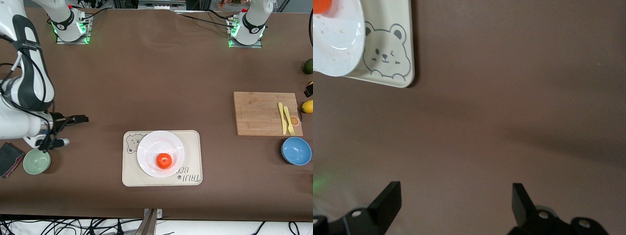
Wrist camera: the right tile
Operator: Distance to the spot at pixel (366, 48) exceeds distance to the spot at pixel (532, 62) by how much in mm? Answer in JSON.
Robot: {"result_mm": 93}
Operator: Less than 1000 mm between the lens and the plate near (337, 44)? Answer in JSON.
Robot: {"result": true}
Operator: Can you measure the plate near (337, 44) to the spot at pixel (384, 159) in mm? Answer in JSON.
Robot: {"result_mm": 283}
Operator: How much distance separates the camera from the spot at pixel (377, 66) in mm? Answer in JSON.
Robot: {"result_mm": 377}
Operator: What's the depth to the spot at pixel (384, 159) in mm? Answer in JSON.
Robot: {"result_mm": 487}
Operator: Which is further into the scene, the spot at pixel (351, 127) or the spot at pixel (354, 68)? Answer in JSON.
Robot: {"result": "spot at pixel (351, 127)"}
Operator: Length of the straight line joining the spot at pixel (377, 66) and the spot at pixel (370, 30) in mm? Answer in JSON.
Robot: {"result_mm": 66}
